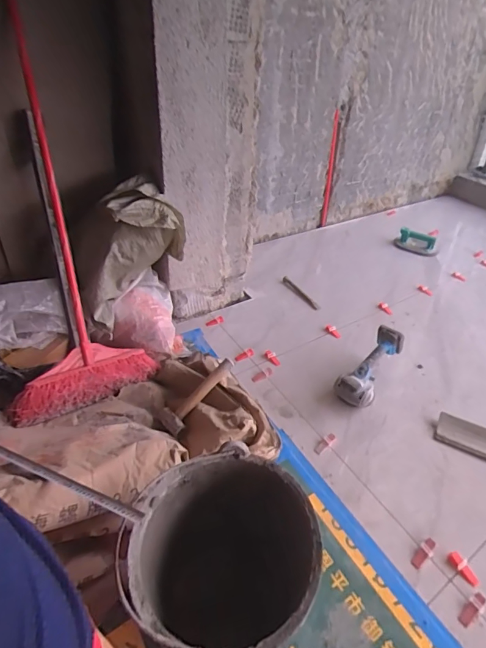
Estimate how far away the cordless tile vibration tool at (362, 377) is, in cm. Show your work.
Edges: (391, 327), (346, 404)
Physical size across the view ≈ 28.0 cm
Size in pixels = sqrt((391 - 346)^2 + (404 - 327)^2) = 89 px
Focal length ≈ 400 px
Distance = focal length * physical size / size in pixels = 400 * 28.0 / 89 = 125.8 cm
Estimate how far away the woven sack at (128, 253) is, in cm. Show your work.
Edges: (182, 215), (87, 325)
Physical size across the view ≈ 43.8 cm
Size in pixels = sqrt((182 - 87)^2 + (325 - 215)^2) = 145 px
Distance = focal length * physical size / size in pixels = 400 * 43.8 / 145 = 120.8 cm
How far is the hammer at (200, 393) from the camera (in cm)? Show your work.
Edges: (227, 358), (167, 432)
Physical size across the view ≈ 26.3 cm
Size in pixels = sqrt((227 - 167)^2 + (432 - 358)^2) = 95 px
Distance = focal length * physical size / size in pixels = 400 * 26.3 / 95 = 110.7 cm
